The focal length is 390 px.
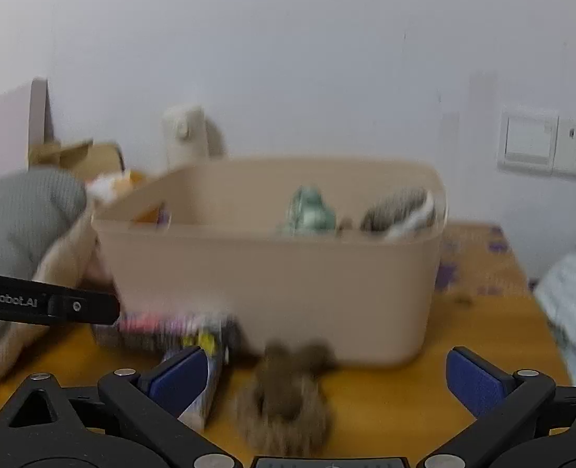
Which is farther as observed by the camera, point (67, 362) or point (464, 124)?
point (464, 124)

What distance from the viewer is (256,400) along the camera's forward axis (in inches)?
9.54

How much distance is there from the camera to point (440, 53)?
1.487 ft

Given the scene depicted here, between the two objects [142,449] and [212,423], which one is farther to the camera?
[212,423]

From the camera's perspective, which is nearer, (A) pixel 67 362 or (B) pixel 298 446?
(B) pixel 298 446

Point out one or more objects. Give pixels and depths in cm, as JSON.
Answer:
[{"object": "white wall", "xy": [335, 24], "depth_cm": 47.5}, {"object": "brown fuzzy plush toy", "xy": [288, 401], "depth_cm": 23.8}]

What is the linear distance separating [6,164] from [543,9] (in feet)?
3.148

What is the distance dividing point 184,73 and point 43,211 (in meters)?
0.316

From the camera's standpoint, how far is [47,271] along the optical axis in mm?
335

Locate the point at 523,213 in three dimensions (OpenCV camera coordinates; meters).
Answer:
(0.345, -0.036, 0.503)

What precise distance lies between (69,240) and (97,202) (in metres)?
0.107

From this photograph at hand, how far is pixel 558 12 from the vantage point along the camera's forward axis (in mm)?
374

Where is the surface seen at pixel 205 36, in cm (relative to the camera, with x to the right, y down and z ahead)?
(-12.9, -29.5, 52.6)

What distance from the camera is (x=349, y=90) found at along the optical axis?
0.508 m

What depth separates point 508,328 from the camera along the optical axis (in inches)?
12.15

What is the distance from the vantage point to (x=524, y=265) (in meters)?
0.530

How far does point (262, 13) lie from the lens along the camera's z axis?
49.2 cm

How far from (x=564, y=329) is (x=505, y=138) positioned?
28.2 centimetres
